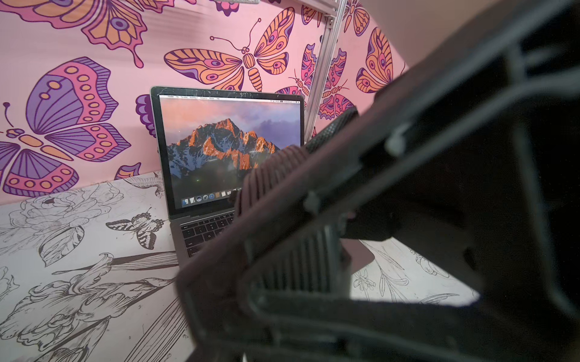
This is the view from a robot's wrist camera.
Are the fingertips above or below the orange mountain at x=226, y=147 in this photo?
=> In the photo, the fingertips are below the orange mountain at x=226, y=147.
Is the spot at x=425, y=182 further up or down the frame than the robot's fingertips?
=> The spot at x=425, y=182 is further up in the frame.
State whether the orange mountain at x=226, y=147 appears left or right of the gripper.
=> Left!
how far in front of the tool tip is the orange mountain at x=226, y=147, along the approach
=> The orange mountain at x=226, y=147: 30 cm.
